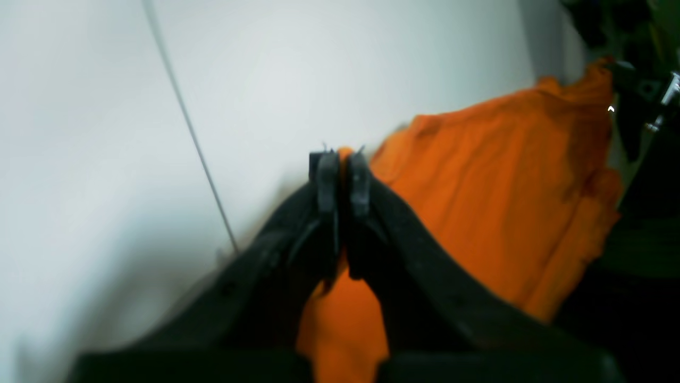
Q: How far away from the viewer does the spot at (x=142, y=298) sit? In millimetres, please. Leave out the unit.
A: 135
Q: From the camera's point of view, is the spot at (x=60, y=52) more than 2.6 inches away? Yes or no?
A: Yes
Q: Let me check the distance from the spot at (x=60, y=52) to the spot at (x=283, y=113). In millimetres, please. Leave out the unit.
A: 102
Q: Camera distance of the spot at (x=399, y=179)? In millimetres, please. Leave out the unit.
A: 215
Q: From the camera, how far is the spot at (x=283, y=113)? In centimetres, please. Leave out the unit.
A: 17.6
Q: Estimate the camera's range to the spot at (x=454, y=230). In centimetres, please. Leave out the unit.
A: 23.8
